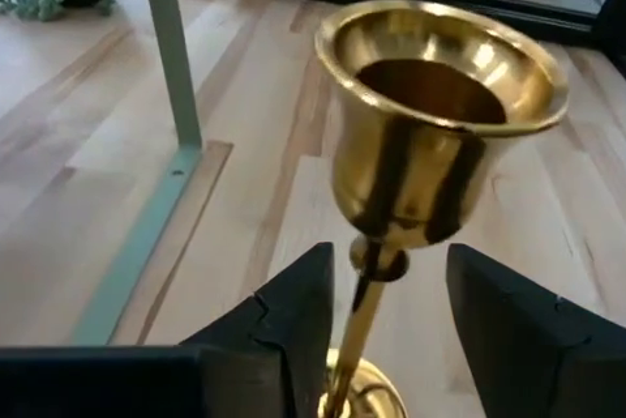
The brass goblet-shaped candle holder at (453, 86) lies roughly 49 mm from the fingertips.
